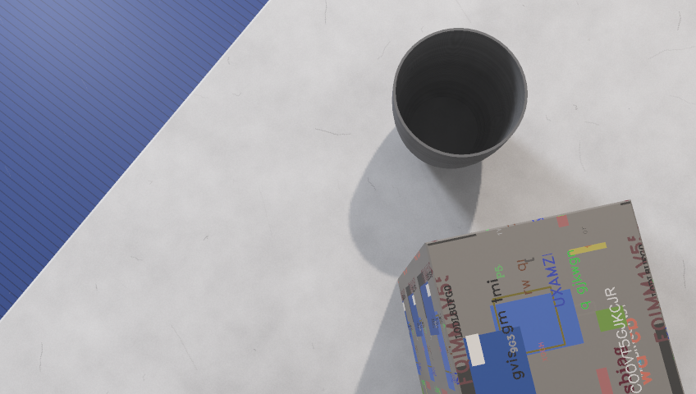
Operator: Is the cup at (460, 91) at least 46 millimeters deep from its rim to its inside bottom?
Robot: Yes.
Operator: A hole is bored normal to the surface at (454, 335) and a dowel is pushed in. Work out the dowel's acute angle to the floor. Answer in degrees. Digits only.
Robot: 90
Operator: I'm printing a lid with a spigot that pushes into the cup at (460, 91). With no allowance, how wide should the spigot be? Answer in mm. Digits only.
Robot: 78
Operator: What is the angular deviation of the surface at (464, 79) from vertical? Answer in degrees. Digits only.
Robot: 15
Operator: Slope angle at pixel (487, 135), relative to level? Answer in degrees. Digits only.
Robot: 73
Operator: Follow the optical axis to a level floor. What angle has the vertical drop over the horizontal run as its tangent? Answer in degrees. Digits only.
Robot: 80
